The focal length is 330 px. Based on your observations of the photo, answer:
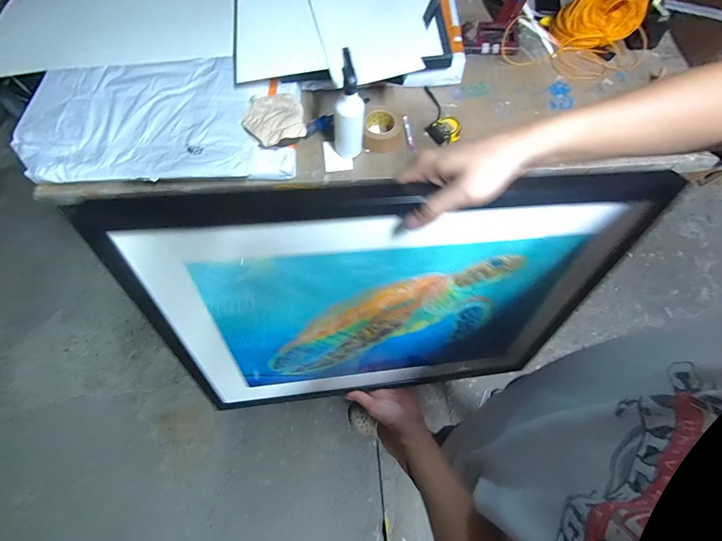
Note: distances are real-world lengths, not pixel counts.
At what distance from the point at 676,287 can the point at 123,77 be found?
2313 mm

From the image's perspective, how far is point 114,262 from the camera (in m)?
0.31

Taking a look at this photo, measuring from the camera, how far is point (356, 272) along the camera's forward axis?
1.220 ft

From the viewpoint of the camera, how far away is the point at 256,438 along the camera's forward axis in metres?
1.33

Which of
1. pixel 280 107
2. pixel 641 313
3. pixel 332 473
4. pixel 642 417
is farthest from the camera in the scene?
pixel 641 313

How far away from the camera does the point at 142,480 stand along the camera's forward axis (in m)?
1.30

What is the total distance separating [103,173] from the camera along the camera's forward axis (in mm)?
781

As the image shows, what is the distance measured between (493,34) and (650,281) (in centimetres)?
134.1

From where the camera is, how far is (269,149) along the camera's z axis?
2.679 feet

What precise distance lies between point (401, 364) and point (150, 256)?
414 millimetres

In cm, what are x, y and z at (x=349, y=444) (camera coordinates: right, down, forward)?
(-4.6, 69.5, 131.2)

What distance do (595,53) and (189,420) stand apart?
1.93m

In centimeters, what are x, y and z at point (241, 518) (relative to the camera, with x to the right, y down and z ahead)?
(-45.9, 95.4, 126.6)

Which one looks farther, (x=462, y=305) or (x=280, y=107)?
(x=280, y=107)

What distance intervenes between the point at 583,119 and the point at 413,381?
49.0 centimetres

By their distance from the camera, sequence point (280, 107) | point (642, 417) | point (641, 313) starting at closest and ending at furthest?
point (642, 417)
point (280, 107)
point (641, 313)

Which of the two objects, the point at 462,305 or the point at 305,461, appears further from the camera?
the point at 305,461

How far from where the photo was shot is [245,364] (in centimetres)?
48.8

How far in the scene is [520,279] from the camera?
17.07 inches

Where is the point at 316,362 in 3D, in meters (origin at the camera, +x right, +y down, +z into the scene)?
(-0.070, 0.144, 0.516)

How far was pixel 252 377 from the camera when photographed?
0.53m

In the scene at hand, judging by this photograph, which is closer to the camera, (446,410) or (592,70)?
(592,70)

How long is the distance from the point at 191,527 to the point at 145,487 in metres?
0.24
